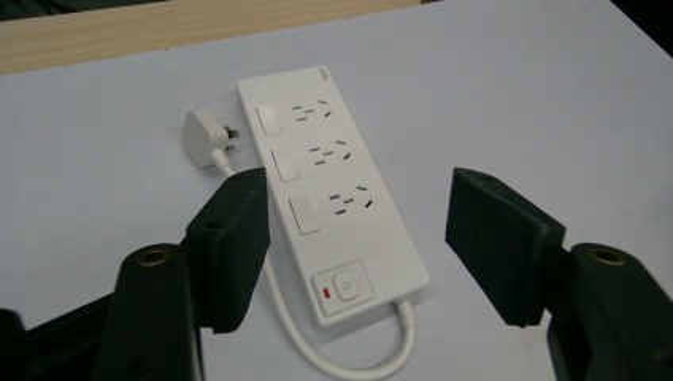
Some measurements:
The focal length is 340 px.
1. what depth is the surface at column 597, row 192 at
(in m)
0.325 metres
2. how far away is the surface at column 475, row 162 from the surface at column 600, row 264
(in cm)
26.4 centimetres
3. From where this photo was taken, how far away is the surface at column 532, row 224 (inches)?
3.0 inches
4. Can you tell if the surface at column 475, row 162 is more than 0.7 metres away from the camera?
Nope
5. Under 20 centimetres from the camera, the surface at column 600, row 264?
Yep
